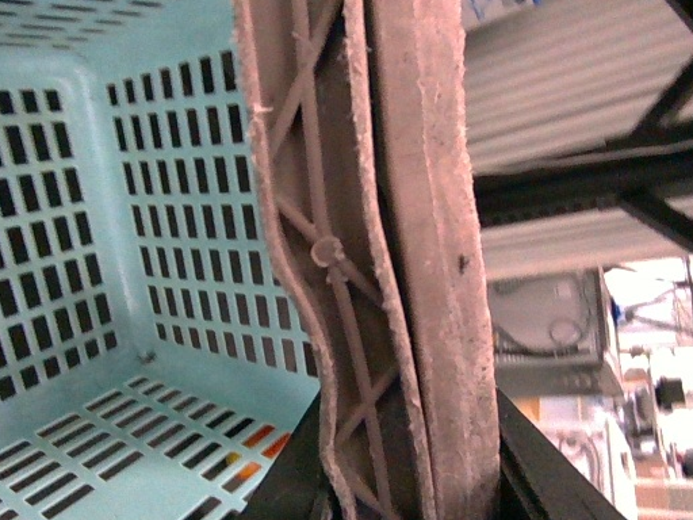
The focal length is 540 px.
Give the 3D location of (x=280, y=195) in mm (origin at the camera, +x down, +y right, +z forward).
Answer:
(-9, -9, 76)

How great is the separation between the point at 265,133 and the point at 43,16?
0.808 feet

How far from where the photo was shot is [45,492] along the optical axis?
0.278 metres

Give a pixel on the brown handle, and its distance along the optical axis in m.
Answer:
(383, 285), 0.074 m

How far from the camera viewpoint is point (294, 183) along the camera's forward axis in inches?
3.05

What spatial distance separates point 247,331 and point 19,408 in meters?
0.141

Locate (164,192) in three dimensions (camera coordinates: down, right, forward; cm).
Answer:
(-4.2, -11.3, 33.9)

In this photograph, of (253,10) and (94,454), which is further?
(94,454)

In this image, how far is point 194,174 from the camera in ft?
1.057

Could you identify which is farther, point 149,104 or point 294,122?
point 149,104

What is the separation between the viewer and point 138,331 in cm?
37.3

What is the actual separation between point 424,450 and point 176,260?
30.4 cm

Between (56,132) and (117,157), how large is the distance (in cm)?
3.6

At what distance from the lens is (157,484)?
284mm

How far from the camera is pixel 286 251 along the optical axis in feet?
0.249

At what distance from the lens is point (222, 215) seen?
1.047 feet

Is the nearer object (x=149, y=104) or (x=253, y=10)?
(x=253, y=10)

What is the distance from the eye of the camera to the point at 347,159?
0.254 feet
